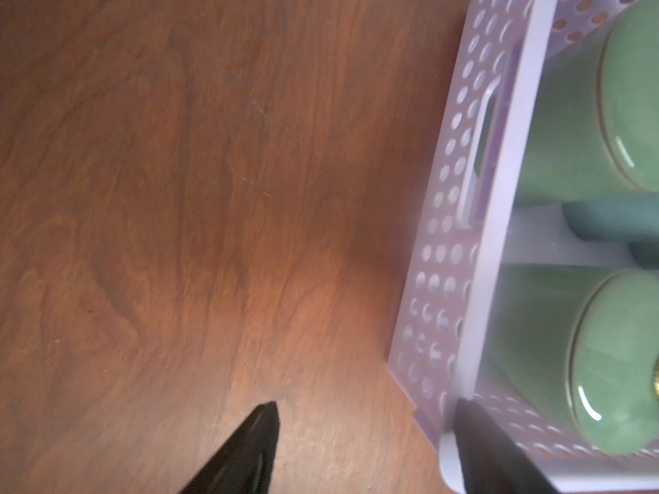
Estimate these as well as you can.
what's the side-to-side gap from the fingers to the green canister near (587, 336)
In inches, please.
Right 3.4 in.
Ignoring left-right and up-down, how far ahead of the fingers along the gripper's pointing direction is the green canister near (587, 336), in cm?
2.1 cm.
